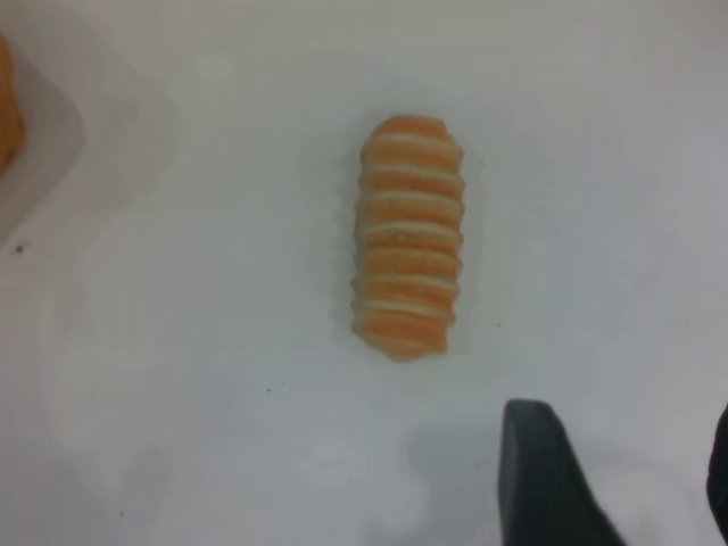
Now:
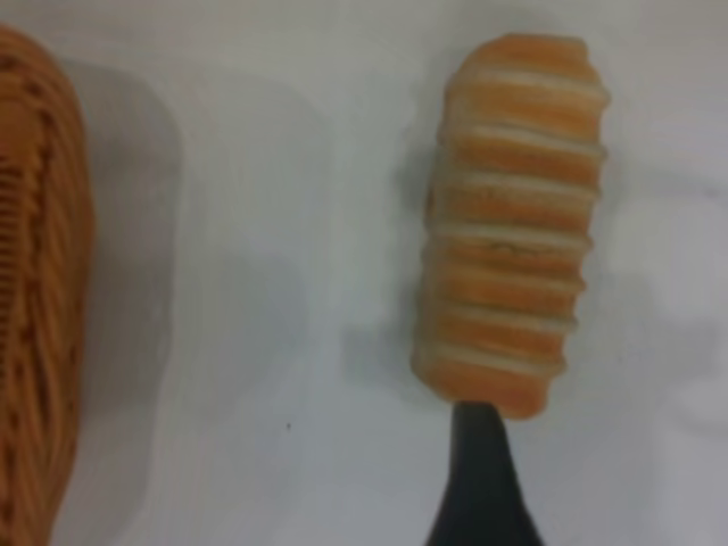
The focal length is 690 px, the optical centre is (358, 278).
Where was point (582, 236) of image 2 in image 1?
[454, 230]
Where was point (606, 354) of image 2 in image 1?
[491, 322]
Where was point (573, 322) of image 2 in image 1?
[456, 287]
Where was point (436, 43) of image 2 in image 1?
[355, 136]
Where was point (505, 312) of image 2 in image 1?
[406, 274]
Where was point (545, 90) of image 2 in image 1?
[418, 144]
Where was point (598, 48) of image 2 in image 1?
[459, 132]
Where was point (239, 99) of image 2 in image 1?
[229, 176]
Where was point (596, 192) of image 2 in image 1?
[460, 205]
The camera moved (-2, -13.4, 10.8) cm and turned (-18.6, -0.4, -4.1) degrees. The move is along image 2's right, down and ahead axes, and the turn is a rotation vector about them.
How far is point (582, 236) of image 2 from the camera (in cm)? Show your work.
Same point in image 1: (454, 230)
Lens distortion: small
Corrected for the turn = (454, 230) rotated by (18.6, 0.4, 4.1) degrees = (479, -1)
Shift in y = -1 − 236 = -237 px
Pixels from centre = -1 − 278 = -279 px
Depth = (focal length × move down − pixels from centre × move ahead) ÷ shift = (690 × (-13.4) − (-279) × 10.8) ÷ (-237) = (-9246 − (-3013.2)) ÷ (-237) = -6232.8 ÷ (-237) = 26.3 cm
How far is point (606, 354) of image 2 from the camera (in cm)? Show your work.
Same point in image 1: (491, 322)
Lens distortion: small
Corrected for the turn = (491, 322) rotated by (18.6, 0.4, 4.1) degrees = (505, 104)
Shift in y = 104 − 354 = -250 px
Pixels from centre = 104 − 278 = -174 px
Depth = (focal length × move down − pixels from centre × move ahead) ÷ shift = (690 × (-13.4) − (-174) × 10.8) ÷ (-250) = (-9246 − (-1879.2)) ÷ (-250) = -7366.8 ÷ (-250) = 29.5 cm
